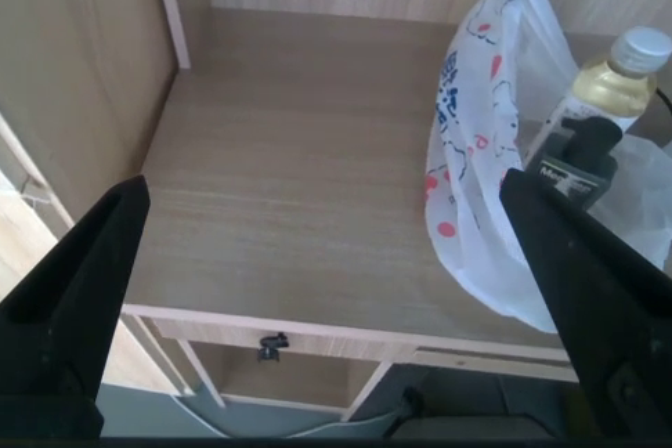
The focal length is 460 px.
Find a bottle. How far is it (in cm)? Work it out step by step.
Pixel: (614, 86)
Endpoints: (574, 83), (632, 123)
Apparent size = √((632 - 574)² + (123 - 83)²) = 70 px
Physical size ≈ 5.8 cm
Distance = focal length × physical size / apparent size = 460 × 5.8 / 70 = 38.1 cm
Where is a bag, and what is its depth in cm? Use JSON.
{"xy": [509, 69], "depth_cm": 40.6}
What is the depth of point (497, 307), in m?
0.38
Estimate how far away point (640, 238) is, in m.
0.40
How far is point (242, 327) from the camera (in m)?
0.46
